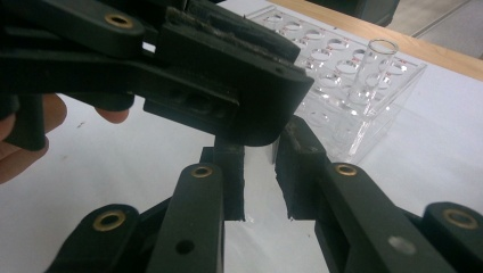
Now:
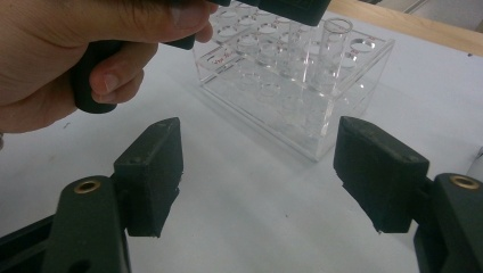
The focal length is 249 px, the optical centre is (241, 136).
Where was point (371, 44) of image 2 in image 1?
[402, 67]
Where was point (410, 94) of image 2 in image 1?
[431, 120]
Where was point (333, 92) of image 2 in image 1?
[366, 112]
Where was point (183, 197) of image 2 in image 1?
hidden
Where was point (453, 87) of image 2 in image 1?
[474, 115]
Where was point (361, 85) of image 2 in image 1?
[387, 108]
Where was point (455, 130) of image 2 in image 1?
[478, 158]
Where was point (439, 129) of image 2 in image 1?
[461, 156]
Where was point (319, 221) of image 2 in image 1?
hidden
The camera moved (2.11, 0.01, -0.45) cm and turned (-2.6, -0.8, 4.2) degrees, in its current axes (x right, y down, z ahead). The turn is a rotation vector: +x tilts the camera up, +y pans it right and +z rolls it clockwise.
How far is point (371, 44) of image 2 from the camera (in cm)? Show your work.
In image 1: (402, 67)
Lens distortion: small
Without the rotation = (402, 67) rotated by (2.6, 0.8, -4.2) degrees = (403, 42)
Disparity in x = 403 - 371 = 32 px
Pixels from centre = 403 - 241 = 162 px
Depth = (focal length * move right - pixels from centre * move ahead) / disparity = (249 * 2.11 - 162 * (-0.45)) / 32 = (525.39 - (-72.9)) / 32 = 598.29 / 32 = 18.7 cm
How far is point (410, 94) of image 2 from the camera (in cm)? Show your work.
In image 1: (431, 120)
Lens distortion: small
Without the rotation = (431, 120) rotated by (2.6, 0.8, -4.2) degrees = (435, 94)
Disparity in x = 435 - 410 = 25 px
Pixels from centre = 435 - 241 = 194 px
Depth = (focal length * move right - pixels from centre * move ahead) / disparity = (249 * 2.11 - 194 * (-0.45)) / 25 = (525.39 - (-87.3)) / 25 = 612.69 / 25 = 24.5 cm
